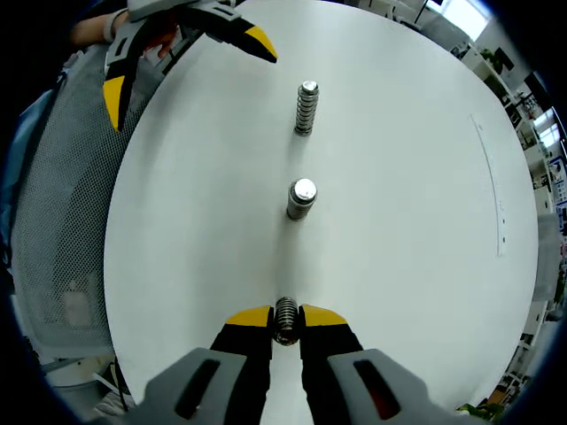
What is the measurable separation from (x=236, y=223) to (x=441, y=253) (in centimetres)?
21.7

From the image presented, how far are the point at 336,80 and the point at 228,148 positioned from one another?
0.162 metres

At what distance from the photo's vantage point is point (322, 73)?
18.5cm

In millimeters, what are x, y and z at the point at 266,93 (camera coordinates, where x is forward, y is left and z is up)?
(176, 24, 143)

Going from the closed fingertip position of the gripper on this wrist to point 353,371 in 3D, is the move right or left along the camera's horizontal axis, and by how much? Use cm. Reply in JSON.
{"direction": "right", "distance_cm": 1.8}

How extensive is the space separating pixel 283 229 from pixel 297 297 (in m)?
0.058

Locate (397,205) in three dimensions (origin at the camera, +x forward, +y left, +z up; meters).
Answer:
(0.159, -0.107, 0.013)

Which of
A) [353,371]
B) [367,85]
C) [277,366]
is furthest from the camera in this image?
[367,85]

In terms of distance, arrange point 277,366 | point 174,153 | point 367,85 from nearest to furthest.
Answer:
point 277,366 < point 174,153 < point 367,85

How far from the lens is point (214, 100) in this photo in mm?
174

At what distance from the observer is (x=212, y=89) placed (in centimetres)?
17.7

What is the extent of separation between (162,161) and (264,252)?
0.146 metres

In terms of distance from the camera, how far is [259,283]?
0.147 m

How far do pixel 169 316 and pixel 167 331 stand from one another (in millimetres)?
20

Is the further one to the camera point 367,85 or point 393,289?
point 367,85

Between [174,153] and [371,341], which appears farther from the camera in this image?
[174,153]

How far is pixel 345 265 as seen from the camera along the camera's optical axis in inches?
5.92

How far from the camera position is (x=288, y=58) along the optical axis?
18.9 cm

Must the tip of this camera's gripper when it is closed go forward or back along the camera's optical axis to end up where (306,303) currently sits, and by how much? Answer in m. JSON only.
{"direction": "forward", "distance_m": 0.019}

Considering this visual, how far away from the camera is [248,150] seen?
0.538ft

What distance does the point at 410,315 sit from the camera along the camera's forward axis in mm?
143

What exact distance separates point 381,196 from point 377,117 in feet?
0.325

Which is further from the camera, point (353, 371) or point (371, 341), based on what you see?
point (371, 341)

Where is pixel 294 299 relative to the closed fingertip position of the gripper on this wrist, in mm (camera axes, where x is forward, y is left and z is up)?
(20, -2, -5)

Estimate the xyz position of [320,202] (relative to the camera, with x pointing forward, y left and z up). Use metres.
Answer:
(0.158, -0.028, 0.015)

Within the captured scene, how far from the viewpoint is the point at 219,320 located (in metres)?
0.140

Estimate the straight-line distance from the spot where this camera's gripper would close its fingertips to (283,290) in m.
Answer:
0.022
